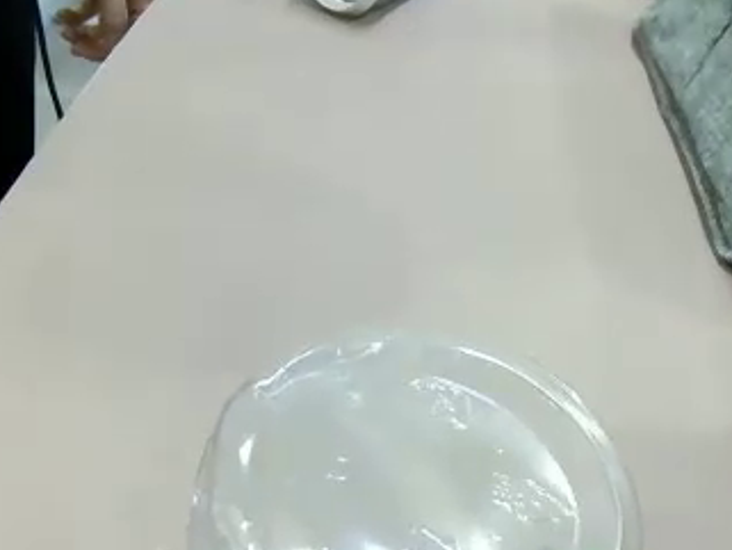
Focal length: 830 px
(1) Depth-wise, pixel [712, 284] or pixel [409, 46]: which comes first?
A. pixel [409, 46] B. pixel [712, 284]
Solution: B
(2) Does pixel [470, 233] or pixel [635, 441] sit farther from the camera?
A. pixel [635, 441] B. pixel [470, 233]
Solution: B
(3) what is distance of pixel [689, 478] to the camera
A. 42.8 centimeters B. 25.0 centimeters
Solution: B
(4) If you measured straight from pixel [623, 309] to pixel [712, 284] with a ruler, what would you get?
A. 3.8 centimeters B. 1.6 centimeters C. 5.7 centimeters D. 2.5 centimeters
Solution: C
(5) How far into the scene is pixel [623, 309], counting from the camera?
A. 30.6 centimeters B. 16.4 centimeters
Solution: A
(6) Could you work out the distance between pixel [635, 441] and pixel [366, 195]?
A. 7.4 centimeters B. 13.8 centimeters
Solution: B
